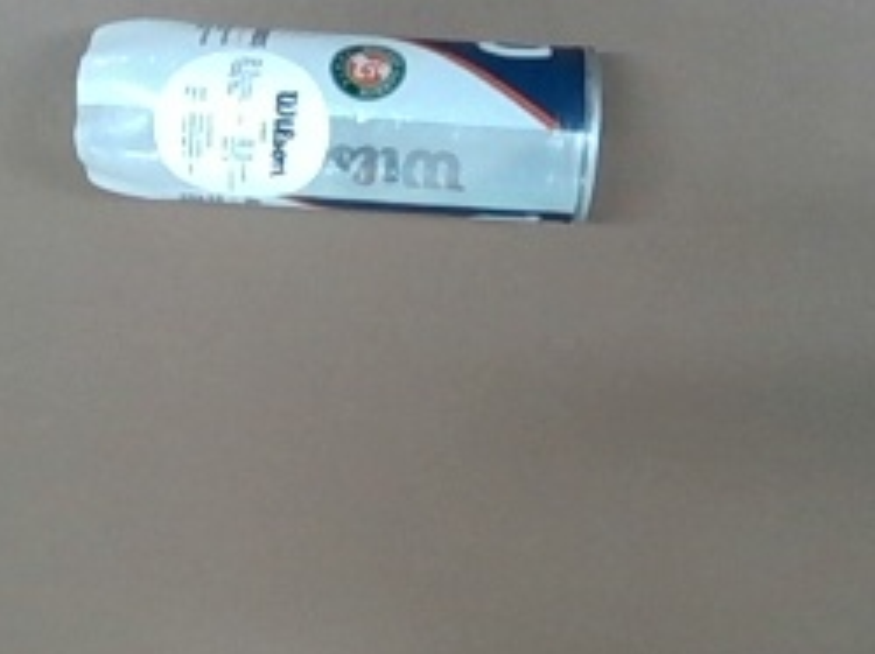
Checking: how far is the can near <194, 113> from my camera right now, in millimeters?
The depth is 541 mm.
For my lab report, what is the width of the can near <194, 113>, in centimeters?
It's about 7 cm across.
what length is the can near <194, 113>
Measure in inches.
8 in.
